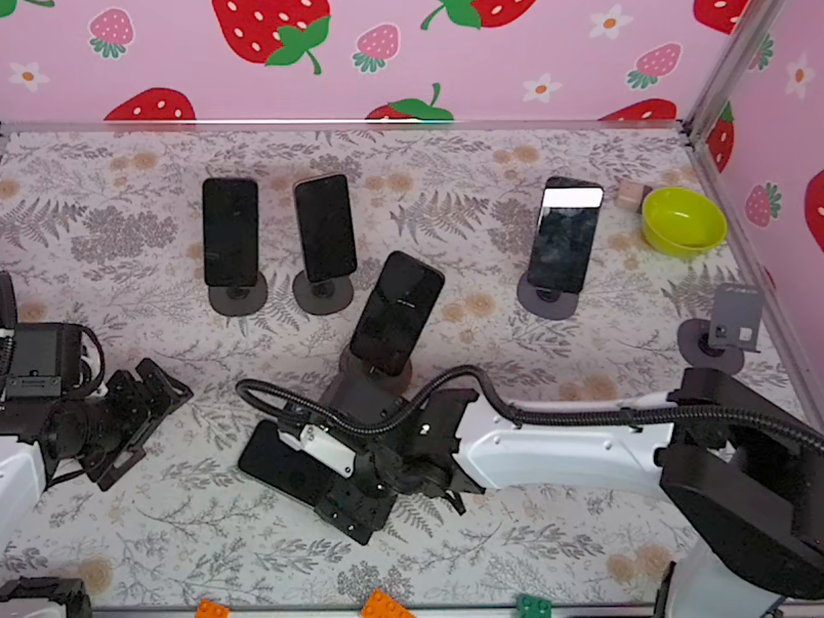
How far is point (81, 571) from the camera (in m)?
0.81
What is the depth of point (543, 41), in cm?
115.6
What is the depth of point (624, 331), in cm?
100.0
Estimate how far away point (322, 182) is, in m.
0.92
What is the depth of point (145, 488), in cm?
87.0
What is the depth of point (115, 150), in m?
1.21
